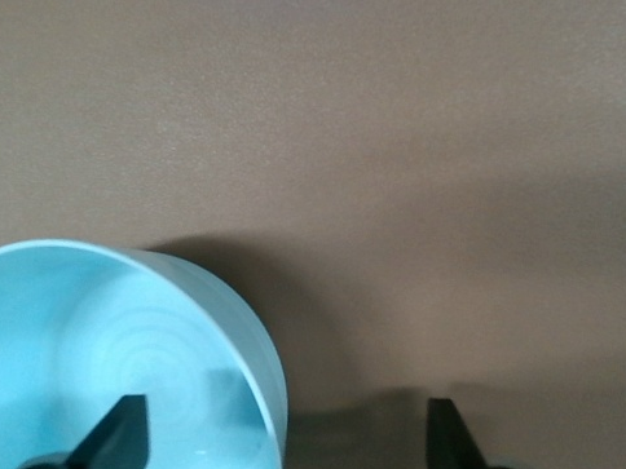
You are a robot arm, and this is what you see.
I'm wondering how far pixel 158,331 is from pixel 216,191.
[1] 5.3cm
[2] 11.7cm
1
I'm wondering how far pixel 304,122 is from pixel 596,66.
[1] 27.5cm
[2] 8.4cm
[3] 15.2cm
2
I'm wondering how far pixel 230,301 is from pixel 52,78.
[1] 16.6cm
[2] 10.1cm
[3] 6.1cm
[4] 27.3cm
2
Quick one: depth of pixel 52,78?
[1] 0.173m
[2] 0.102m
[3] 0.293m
1
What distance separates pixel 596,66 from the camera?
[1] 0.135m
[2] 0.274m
1
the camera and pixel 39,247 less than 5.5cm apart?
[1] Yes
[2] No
2
